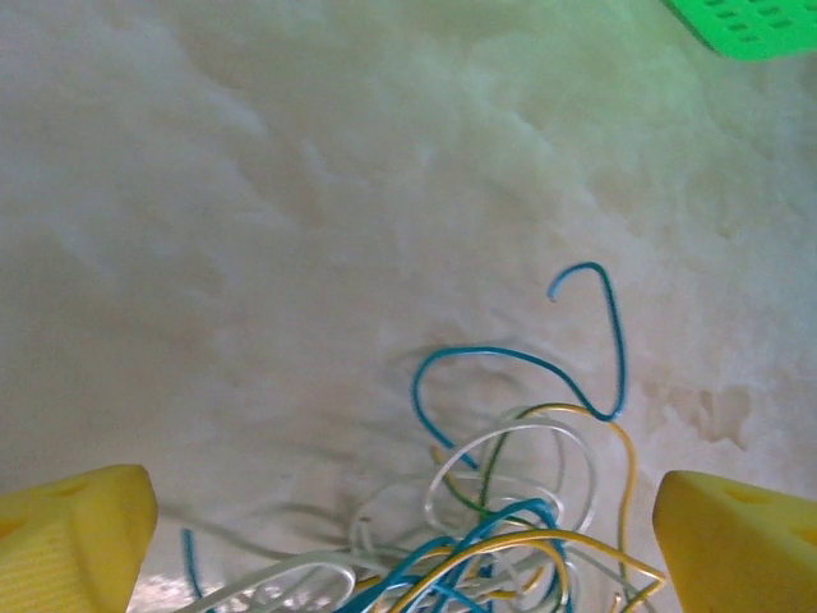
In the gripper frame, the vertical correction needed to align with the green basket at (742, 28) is eighty-four millimetres up.
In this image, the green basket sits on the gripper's right.
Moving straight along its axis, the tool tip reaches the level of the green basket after one hundred thirty-one millimetres.
